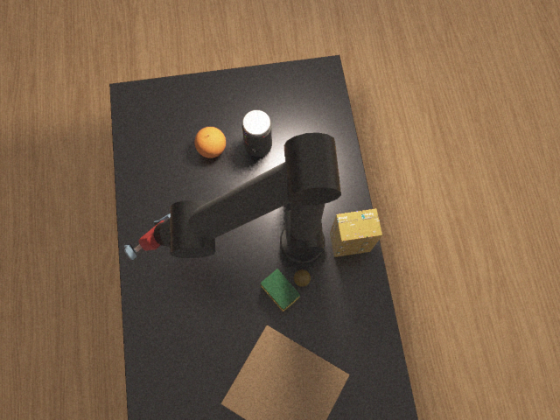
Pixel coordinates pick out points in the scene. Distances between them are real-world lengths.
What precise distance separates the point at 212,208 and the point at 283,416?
51.9 centimetres

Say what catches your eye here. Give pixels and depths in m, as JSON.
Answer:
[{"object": "box", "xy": [284, 382], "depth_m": 1.165}, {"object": "sponge", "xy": [280, 290], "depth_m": 1.269}]

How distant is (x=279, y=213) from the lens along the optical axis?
1.372 m

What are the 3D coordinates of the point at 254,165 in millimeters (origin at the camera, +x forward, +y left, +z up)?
(1414, 71, 122)

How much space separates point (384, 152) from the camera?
2127 mm

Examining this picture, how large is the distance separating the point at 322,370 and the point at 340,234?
0.315m

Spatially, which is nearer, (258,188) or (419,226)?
(258,188)

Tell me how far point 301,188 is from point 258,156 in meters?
0.617

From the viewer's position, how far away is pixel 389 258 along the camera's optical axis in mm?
1989

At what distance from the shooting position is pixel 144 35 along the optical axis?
2.296 meters

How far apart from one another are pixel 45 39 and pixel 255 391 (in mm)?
1902

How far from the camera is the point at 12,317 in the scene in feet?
6.276

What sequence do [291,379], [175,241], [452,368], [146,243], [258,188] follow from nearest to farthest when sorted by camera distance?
[258,188] → [175,241] → [146,243] → [291,379] → [452,368]

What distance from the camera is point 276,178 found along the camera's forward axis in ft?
2.831

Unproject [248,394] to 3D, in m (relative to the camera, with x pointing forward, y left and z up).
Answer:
(1.157, 0.072, -0.416)

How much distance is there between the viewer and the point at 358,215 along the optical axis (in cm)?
119.6

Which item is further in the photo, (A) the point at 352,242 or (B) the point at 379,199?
(B) the point at 379,199

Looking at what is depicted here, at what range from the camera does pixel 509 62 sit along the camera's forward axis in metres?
2.263
